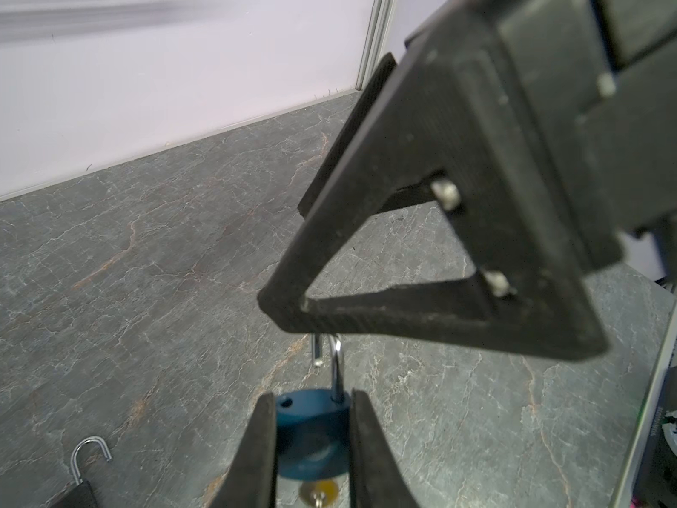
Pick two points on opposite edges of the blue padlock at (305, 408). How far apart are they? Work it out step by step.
Real size ≈ 2.1 cm
Opposite edges: (276, 409), (349, 408)
Size in pixels = √((349 - 276)² + (409 - 408)²) = 73 px
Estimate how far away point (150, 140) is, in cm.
51.5
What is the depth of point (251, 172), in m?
0.51
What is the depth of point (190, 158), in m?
0.51
